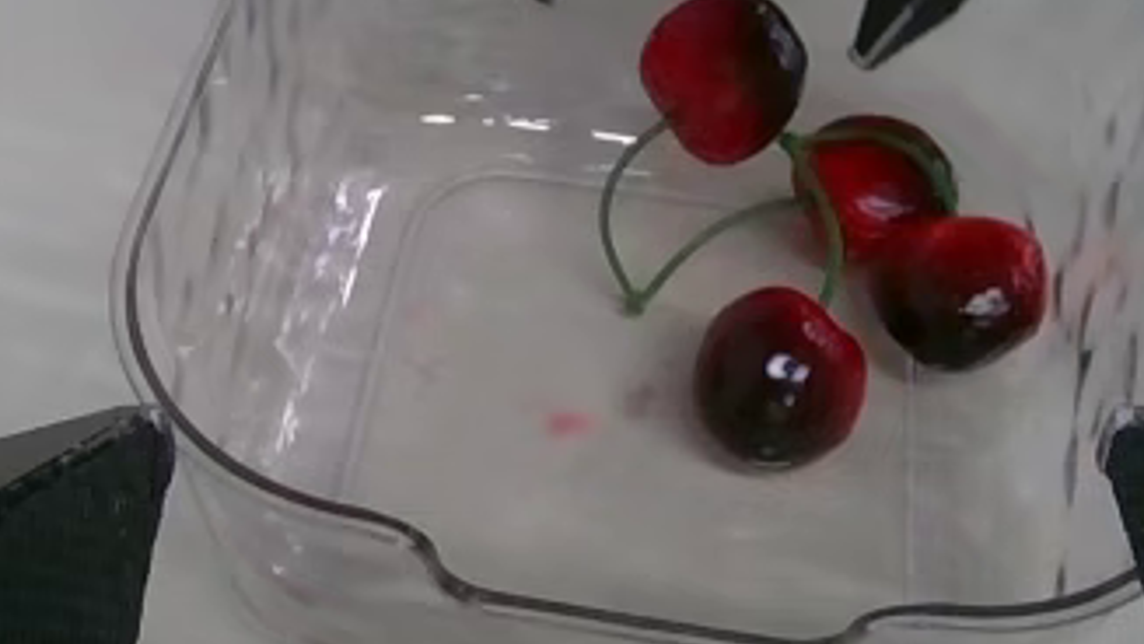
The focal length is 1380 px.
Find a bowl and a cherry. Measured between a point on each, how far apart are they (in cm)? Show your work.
Bowl: at (460, 488), depth ~ 25.2 cm
Cherry: at (778, 383), depth ~ 23.9 cm
Gap in the image plane ~ 5.9 cm
Depth gap = 25.2 - 23.9 = 1.3 cm
Distance = sqrt(gap in the image plane**2 + depth gap**2) = sqrt(5.9**2 + 1.3**2) = 6.0 cm
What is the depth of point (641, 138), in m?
0.295
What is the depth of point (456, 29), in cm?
31.4
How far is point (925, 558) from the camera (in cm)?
24.8
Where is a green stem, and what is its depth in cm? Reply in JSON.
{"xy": [795, 148], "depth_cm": 27.8}
